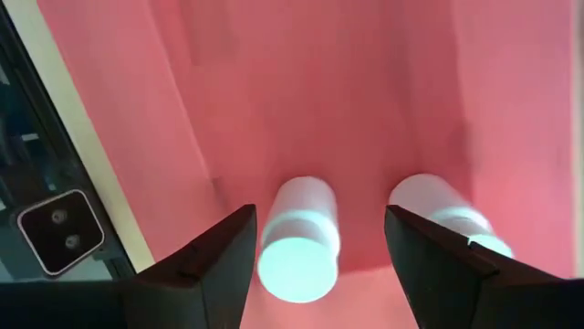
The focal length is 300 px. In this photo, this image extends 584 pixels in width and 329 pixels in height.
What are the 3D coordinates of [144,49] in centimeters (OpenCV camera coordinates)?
(-9.2, -7.0, 18.0)

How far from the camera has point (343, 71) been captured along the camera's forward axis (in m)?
0.175

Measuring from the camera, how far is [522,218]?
0.191 m

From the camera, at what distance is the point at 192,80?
0.184m

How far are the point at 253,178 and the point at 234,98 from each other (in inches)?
2.11

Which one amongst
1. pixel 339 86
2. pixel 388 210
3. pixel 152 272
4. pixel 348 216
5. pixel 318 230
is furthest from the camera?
pixel 348 216

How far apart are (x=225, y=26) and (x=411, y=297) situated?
16.6 cm

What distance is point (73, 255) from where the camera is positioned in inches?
7.39

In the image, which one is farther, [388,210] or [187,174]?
[187,174]

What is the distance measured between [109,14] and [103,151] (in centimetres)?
8.7

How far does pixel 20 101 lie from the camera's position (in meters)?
0.189

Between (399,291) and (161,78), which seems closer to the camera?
(161,78)

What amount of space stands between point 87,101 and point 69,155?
0.040m

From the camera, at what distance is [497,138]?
17.8 centimetres

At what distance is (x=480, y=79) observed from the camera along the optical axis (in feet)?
0.556

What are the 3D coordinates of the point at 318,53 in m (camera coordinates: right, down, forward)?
(0.014, -0.065, 0.173)

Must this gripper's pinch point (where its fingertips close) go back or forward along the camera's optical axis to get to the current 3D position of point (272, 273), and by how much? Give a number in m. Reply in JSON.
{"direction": "forward", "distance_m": 0.023}

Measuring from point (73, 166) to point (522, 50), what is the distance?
28.9 centimetres

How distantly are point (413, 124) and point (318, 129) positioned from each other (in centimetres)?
5.8

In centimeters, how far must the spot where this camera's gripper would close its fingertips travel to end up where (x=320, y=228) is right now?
3.2

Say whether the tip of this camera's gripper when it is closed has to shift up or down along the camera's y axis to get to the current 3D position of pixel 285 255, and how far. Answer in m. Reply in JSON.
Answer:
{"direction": "down", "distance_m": 0.021}

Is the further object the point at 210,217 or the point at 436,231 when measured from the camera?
the point at 210,217

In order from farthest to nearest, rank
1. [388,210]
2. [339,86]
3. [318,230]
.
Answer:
[339,86]
[318,230]
[388,210]

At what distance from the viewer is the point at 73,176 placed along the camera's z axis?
20.2 centimetres

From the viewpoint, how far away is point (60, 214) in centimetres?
18.5

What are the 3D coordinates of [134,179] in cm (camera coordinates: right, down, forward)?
(-11.2, 1.0, 20.6)

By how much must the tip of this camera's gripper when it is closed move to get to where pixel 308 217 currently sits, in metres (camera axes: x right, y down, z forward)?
(-0.004, 0.007, 0.035)
